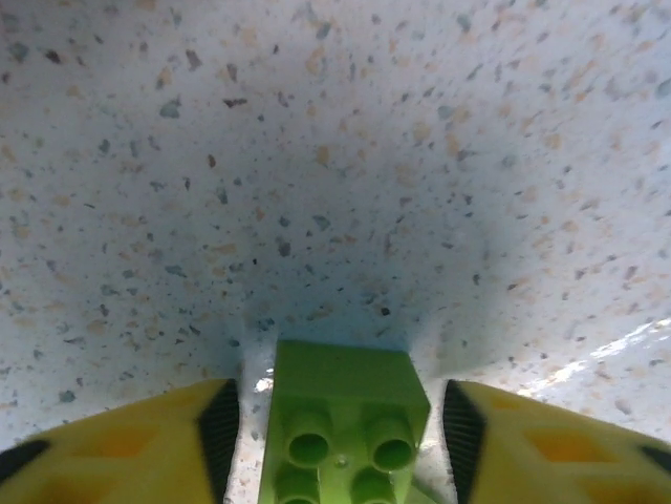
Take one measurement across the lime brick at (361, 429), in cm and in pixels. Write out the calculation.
Physical size ≈ 3.1 cm
Edge pixels: (270, 421), (422, 436)
Size in pixels = √((422 − 270)² + (436 − 421)²) = 153 px
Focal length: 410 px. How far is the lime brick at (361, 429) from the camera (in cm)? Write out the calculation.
Depth = focal length × physical size ÷ size in pixels = 410 × 3.1 ÷ 153 = 8.3 cm
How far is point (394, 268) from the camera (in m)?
0.090
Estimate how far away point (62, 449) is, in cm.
6.1
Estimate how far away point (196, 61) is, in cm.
7.4
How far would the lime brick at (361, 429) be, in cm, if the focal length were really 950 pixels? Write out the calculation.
Depth = focal length × physical size ÷ size in pixels = 950 × 3.1 ÷ 153 = 19.2 cm
